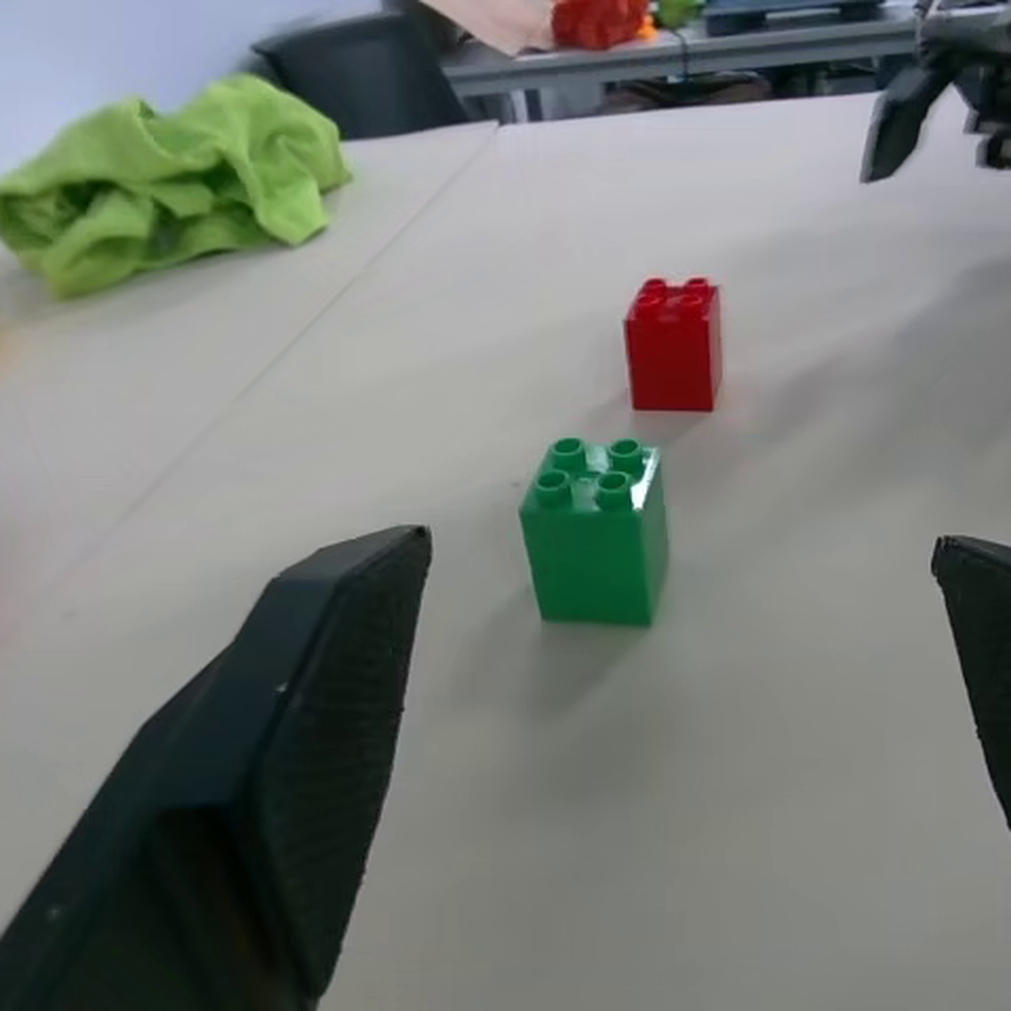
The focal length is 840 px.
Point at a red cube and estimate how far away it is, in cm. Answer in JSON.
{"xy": [675, 352], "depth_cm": 30.9}
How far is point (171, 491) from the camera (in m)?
0.329
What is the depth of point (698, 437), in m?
0.306
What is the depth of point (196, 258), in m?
0.579
